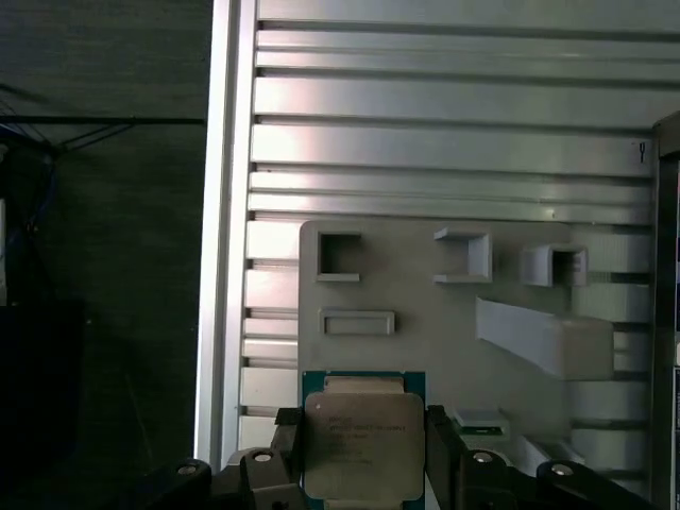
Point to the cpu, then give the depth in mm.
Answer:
[359,445], 150 mm

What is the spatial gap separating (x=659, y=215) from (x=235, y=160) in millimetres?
338

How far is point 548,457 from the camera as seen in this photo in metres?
0.299

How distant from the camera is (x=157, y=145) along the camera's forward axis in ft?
3.989

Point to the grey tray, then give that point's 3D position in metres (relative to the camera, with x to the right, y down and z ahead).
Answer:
(425, 345), at (0.069, 0.069, 0.335)

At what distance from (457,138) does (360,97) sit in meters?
0.087

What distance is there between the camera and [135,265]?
1.205 m

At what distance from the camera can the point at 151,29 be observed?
124.2cm

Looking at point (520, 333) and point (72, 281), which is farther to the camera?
point (72, 281)

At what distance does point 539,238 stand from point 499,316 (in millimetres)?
87

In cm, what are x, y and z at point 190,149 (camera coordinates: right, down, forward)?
(-42.4, -31.7, 121.1)

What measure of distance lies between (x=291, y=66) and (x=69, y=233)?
1142 millimetres

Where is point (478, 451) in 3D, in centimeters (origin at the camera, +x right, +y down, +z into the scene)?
(3.9, 5.3, 11.6)

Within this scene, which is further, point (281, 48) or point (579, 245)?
point (281, 48)

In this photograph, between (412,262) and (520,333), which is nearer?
(520,333)

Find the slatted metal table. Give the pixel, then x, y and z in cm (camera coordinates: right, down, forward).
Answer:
(425, 149), at (7.2, -9.0, 34.6)

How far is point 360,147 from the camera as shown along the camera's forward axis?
13.64 inches

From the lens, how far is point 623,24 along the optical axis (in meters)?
0.344

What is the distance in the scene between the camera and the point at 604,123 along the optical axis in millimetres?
343

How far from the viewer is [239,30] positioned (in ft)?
1.162
